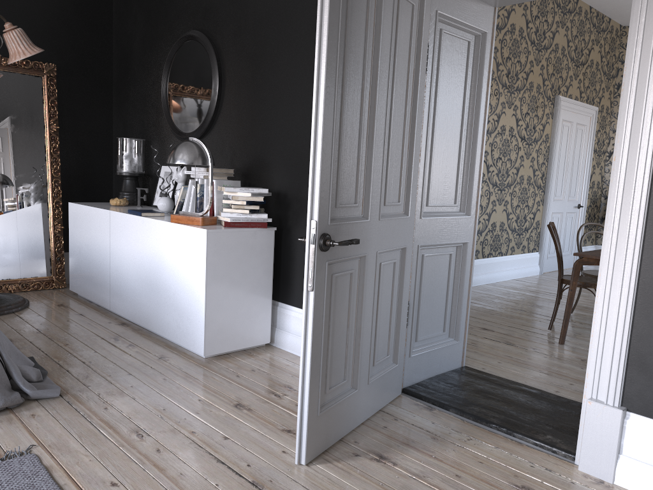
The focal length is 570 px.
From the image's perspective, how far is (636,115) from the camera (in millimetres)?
2360

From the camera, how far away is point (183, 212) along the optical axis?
3.96 metres

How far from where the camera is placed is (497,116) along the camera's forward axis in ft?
22.7

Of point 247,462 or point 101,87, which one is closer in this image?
point 247,462

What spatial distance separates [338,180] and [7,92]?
428 cm

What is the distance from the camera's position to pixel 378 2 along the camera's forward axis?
8.43 feet

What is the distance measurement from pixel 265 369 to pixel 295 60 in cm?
209

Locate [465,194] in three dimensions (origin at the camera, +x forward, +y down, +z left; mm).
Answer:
(3650, -400, -895)

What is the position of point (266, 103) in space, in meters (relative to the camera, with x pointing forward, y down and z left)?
(4.13, -1.12, 0.44)

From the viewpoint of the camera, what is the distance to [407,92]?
2963 millimetres

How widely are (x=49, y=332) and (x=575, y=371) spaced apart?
151 inches

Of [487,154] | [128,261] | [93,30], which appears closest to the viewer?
[128,261]

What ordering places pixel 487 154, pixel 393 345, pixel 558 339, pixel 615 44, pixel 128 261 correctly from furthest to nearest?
1. pixel 615 44
2. pixel 487 154
3. pixel 558 339
4. pixel 128 261
5. pixel 393 345

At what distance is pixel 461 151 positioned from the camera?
3566 millimetres

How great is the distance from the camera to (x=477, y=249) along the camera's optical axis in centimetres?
703

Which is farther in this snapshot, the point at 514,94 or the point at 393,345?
the point at 514,94

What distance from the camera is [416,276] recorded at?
3.36 metres

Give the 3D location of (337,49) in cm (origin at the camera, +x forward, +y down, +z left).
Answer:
(229, -84, -4)

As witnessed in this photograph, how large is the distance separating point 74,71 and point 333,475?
196 inches

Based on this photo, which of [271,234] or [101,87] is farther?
[101,87]

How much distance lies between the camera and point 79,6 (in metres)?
5.62

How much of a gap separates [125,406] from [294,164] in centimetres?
191

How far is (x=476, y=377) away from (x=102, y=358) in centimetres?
245
